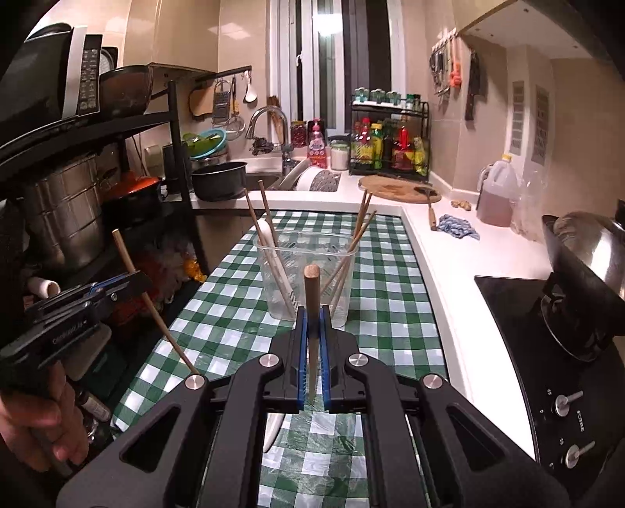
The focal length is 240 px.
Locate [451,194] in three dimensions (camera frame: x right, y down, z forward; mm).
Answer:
(538, -237, 794)

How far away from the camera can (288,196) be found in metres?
0.852

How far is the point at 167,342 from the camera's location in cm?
35.9

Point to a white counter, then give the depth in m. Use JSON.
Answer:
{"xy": [449, 250], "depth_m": 0.509}

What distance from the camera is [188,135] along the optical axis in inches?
44.31

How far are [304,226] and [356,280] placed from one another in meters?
0.297

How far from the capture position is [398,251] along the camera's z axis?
24.09 inches

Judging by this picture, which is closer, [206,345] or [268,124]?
[206,345]

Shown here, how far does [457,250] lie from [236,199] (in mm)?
743

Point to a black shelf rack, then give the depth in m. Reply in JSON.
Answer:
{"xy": [174, 124], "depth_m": 0.674}

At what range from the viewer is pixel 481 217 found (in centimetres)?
67.1

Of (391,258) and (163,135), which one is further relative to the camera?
(163,135)

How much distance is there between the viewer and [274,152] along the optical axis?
1159 mm

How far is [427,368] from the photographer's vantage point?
1.029 feet

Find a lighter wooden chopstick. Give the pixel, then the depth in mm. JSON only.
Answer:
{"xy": [311, 289], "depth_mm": 102}

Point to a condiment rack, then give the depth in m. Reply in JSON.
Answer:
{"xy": [391, 145], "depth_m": 1.081}

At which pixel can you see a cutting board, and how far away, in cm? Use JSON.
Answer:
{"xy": [395, 188], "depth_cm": 87.7}

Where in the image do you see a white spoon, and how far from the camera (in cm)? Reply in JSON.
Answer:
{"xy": [274, 258], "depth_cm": 35.5}

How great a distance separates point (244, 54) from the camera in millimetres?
978

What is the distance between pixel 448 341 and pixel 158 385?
0.462m

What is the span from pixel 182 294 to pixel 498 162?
4.369 ft

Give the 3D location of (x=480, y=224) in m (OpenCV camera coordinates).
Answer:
(0.562, -0.106, 0.655)

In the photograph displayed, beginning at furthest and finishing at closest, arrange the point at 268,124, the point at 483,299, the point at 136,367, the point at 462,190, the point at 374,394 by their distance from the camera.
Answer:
the point at 268,124
the point at 462,190
the point at 136,367
the point at 483,299
the point at 374,394
